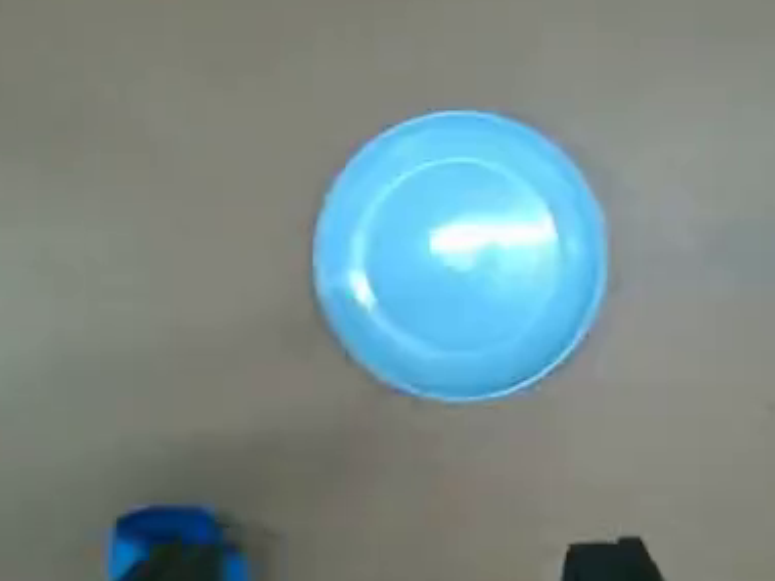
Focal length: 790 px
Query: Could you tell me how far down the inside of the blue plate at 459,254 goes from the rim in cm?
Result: 1.7
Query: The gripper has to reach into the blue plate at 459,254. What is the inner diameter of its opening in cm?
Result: 18.1
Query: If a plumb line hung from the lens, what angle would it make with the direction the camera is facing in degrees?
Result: 6
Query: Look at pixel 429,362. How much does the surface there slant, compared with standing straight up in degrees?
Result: 72
